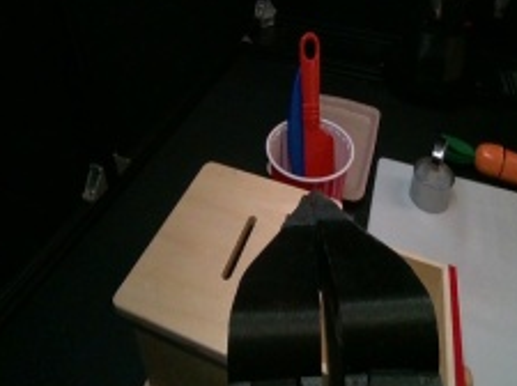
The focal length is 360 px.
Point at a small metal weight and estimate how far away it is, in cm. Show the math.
Position in the image: (430, 182)
Edge pixels: (413, 171), (454, 179)
Span in the image = sqrt((454 - 413)^2 + (179 - 171)^2) = 42 px
Actual span ≈ 4.6 cm
Distance = focal length * actual span / span in the image = 360 * 4.6 / 42 = 39.4 cm
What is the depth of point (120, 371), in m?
0.308
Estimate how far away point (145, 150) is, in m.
0.487
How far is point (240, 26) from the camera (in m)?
0.754
